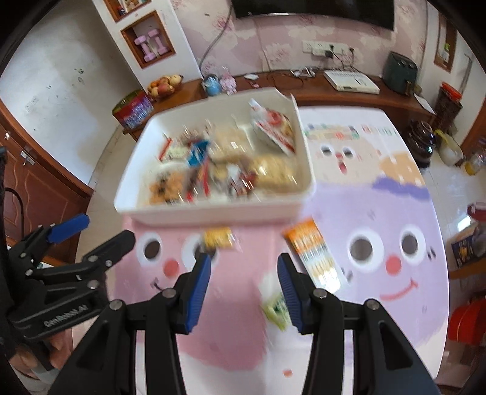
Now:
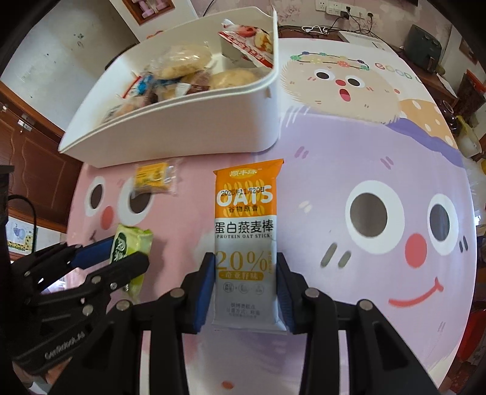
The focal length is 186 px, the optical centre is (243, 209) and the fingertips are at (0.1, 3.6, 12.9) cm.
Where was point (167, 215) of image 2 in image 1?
[234, 265]
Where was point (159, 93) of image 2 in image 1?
[209, 169]
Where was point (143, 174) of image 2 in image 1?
[212, 238]
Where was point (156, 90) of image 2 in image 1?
[208, 167]
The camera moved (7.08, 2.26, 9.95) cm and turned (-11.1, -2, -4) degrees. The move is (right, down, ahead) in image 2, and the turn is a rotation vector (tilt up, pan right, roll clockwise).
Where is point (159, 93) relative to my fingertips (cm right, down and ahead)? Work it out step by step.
Same point in image 1: (209, 169)
Lens distortion: too large to triangulate
Depth: about 19.1 cm
Right of the camera: about -11.2 cm
Down from the camera: about -15.3 cm
From the fingertips = (right, down, depth) - fingertips = (-11.2, -15.3, 19.1) - (0.1, 3.6, 12.9) = (-11.3, -18.9, 6.2) cm
Would the fingertips close on that exact spot? no
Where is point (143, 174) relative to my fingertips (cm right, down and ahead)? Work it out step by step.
Same point in image 1: (212, 238)
Lens distortion: too large to triangulate
Depth: about 18.0 cm
Right of the camera: about -11.1 cm
Down from the camera: about -3.8 cm
From the fingertips = (right, down, depth) - fingertips = (-11.1, -3.8, 18.0) - (0.1, 3.6, 12.9) = (-11.2, -7.4, 5.1) cm
Would the fingertips close on that exact spot? no
